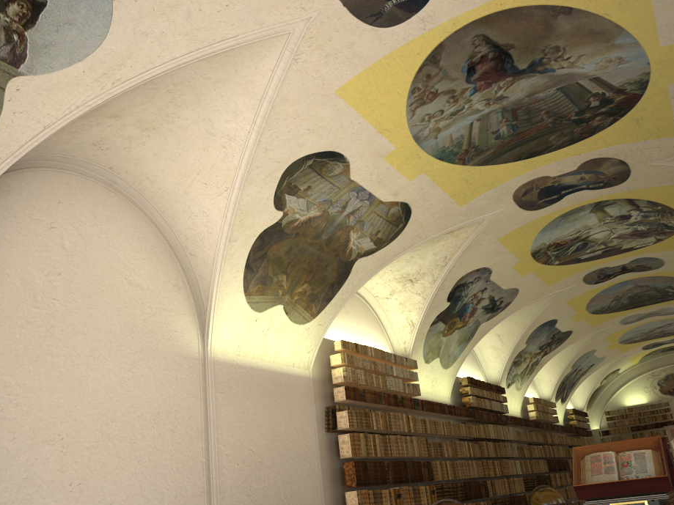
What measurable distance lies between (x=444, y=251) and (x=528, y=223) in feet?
7.11

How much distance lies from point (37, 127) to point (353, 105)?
4.52 meters

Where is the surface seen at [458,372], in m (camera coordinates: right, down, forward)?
(3.76, 3.74, 20.16)

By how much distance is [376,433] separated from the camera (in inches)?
599

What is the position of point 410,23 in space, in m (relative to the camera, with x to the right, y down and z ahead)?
(0.98, -3.07, 8.79)

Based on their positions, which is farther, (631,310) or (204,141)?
(631,310)

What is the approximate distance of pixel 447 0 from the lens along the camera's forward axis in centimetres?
850

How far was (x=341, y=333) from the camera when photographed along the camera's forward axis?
1514cm

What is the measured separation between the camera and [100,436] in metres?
8.52

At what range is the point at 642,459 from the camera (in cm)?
912

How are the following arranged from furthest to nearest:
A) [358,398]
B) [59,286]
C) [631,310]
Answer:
1. [631,310]
2. [358,398]
3. [59,286]

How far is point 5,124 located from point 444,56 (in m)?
5.91

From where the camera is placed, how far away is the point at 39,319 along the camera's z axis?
27.0ft

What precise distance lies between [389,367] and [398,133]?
6.48 m

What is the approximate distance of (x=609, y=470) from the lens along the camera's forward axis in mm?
9203

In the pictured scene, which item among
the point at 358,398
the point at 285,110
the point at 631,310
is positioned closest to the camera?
the point at 285,110

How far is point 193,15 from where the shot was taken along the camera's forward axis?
762 cm

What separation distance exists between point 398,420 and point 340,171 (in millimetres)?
6628

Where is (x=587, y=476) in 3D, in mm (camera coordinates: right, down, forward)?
(3592, 3205, 9279)

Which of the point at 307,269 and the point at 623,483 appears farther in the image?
the point at 307,269

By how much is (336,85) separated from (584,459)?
6.60 m

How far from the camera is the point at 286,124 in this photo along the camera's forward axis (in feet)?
31.8

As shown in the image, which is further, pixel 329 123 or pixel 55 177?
pixel 329 123
